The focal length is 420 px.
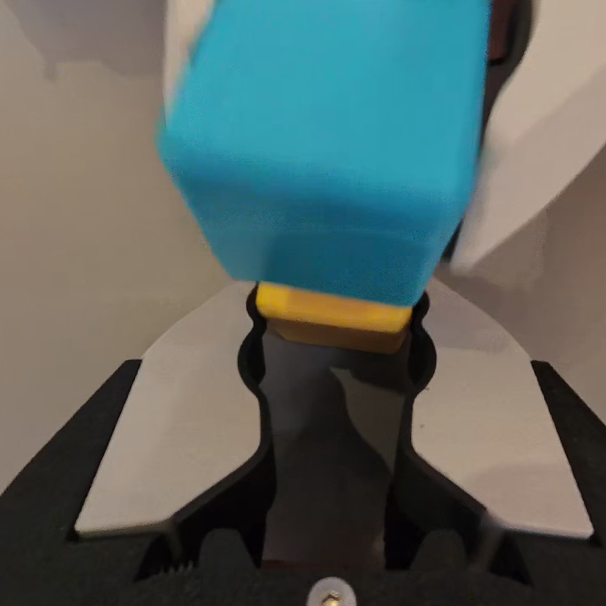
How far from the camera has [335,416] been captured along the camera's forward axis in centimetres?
14.2

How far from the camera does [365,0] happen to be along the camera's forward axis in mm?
62

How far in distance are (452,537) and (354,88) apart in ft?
0.206

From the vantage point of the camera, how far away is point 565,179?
0.062 metres

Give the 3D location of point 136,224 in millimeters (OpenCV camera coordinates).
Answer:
(-64, -31, 174)

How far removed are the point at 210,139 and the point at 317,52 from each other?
20mm

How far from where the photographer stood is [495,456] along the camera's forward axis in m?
0.068

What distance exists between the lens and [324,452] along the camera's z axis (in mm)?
139

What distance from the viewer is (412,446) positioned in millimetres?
71

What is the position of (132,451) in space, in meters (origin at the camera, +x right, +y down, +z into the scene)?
(-0.028, 0.025, 0.074)

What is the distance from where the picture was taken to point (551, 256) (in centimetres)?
14.5

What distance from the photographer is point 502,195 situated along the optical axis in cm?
6.2

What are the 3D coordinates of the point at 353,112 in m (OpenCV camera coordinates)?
(0.007, -0.025, 0.055)

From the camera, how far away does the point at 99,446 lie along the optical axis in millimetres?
75
